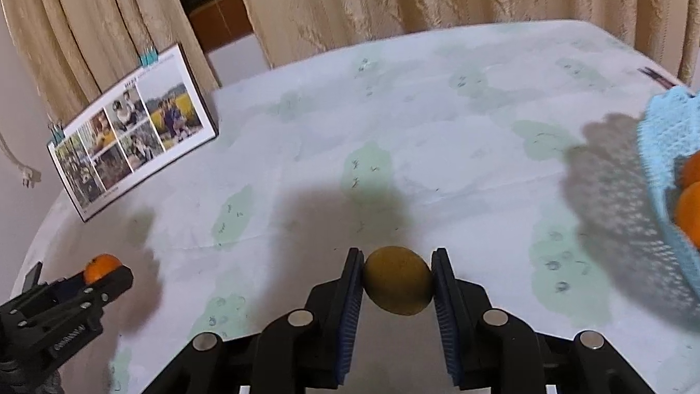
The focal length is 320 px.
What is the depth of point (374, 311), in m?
0.17
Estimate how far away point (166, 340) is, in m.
0.17
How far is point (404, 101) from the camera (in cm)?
32.4
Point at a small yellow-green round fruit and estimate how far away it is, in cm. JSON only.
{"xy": [396, 275], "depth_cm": 10.6}
